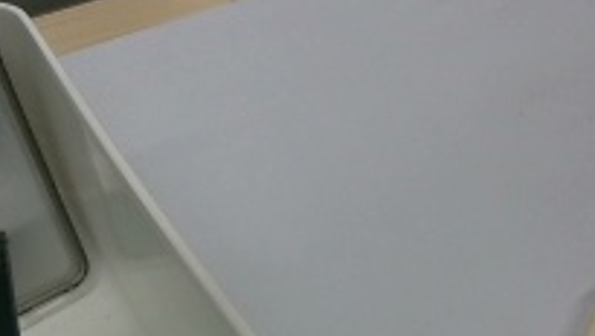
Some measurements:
**Of the two, point (491, 265) and point (503, 117), which one is farther back? Tell me briefly.**
Point (503, 117) is the farther one.

**delta depth point (538, 24) vs point (576, 317) (inches)? Tell me briefly.**
Just about 7.3 in.

**How far back from the lens is point (477, 79) (inches)? Tell me briefly.**
Roughly 15.3 in from the viewpoint.

**Give me the range from the camera to point (393, 189). Give it in inches. Tell me briefly.**
12.3 in or so.

**In this picture, how far from the camera is point (88, 241) (inches)? Tell me briefly.**
The depth is 10.0 in.

**Quick check: how far is point (503, 117) from point (491, 265) (inches)? Tell me briefly.**
Somewhere around 4.5 in.

